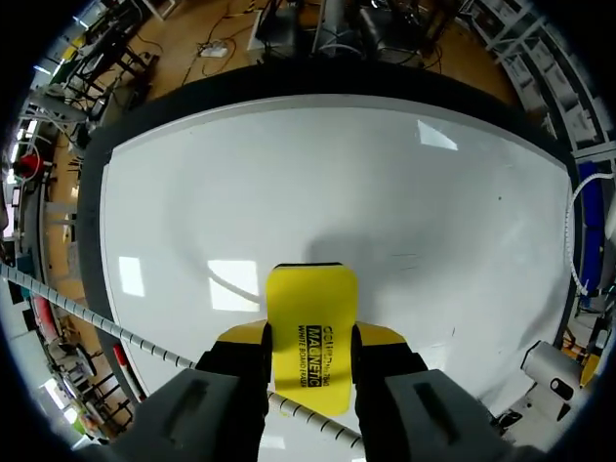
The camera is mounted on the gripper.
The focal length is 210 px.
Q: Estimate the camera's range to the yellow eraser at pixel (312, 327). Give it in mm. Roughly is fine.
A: About 94 mm from the camera.
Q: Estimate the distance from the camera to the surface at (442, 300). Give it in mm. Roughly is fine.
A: Approximately 163 mm.
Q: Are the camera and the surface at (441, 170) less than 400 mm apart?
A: yes
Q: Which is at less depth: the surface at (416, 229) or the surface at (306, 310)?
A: The surface at (306, 310) sits closer.
